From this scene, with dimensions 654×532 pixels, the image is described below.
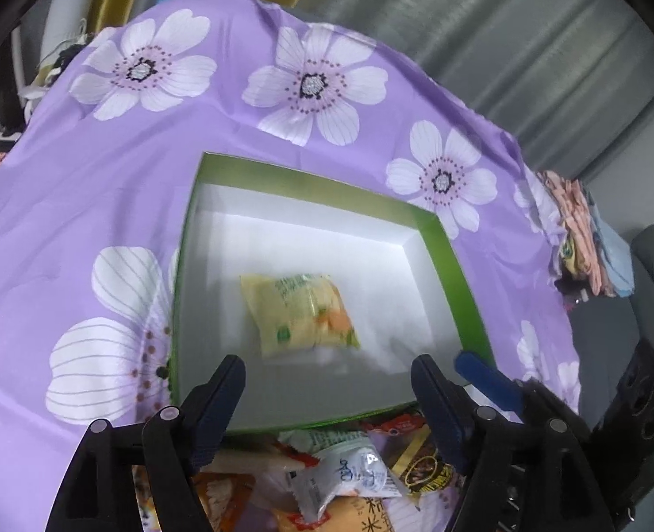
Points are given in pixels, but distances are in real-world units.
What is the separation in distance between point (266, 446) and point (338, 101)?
0.451 meters

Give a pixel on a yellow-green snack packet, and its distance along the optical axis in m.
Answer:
[298,312], 0.199 m

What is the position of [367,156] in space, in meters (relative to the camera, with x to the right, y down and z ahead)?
(0.071, -0.193, 0.447)

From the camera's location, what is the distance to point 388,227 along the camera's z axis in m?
0.320

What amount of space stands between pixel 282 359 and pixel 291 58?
1.306 feet

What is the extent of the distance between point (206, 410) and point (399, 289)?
10.70 inches

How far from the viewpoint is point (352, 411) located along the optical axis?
20.4 centimetres

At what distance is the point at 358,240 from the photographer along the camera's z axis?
0.322 m

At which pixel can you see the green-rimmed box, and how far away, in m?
(444, 253), 0.297 m

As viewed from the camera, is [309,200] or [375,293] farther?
[375,293]

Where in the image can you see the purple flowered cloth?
(90,196)

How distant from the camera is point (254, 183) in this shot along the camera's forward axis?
23.0 centimetres

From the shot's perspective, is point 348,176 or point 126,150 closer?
point 126,150

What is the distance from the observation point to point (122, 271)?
0.560 ft

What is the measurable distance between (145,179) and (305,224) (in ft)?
0.591

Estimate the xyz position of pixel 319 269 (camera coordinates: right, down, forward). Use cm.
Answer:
(-0.7, 0.3, 27.3)

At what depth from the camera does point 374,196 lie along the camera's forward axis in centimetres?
27.1

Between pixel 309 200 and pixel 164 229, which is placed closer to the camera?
pixel 164 229

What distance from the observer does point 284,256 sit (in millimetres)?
260

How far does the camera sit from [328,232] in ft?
1.002
